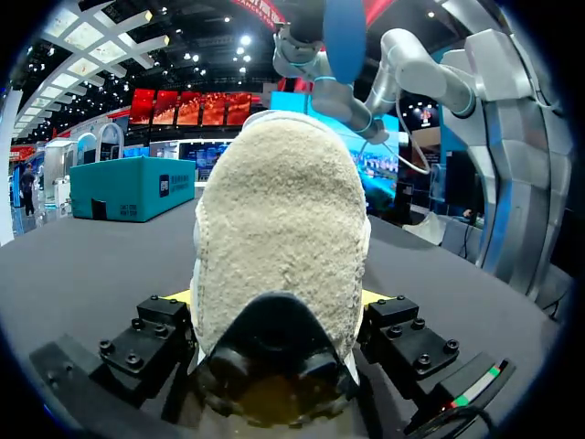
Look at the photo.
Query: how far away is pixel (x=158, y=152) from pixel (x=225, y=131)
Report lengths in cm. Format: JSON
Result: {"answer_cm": 262.4}
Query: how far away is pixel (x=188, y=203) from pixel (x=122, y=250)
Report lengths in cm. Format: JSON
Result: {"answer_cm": 39.2}
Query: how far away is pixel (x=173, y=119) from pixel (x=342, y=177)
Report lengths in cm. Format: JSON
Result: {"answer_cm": 759.4}
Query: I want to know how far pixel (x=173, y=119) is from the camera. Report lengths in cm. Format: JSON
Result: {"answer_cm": 543.4}
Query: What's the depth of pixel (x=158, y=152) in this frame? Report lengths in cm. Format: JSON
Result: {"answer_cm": 565.0}
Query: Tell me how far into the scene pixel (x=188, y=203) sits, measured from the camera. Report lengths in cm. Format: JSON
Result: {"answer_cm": 57.5}
